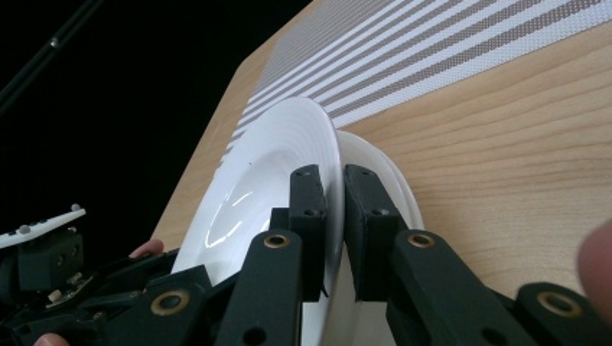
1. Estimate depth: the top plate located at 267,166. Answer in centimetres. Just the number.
22.0
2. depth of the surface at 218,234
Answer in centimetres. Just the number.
24.5
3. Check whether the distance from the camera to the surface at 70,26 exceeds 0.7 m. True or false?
True.
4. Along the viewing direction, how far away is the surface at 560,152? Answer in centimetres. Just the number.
13.3
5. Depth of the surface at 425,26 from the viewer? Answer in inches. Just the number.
9.9
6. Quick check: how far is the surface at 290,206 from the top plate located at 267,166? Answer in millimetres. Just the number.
143
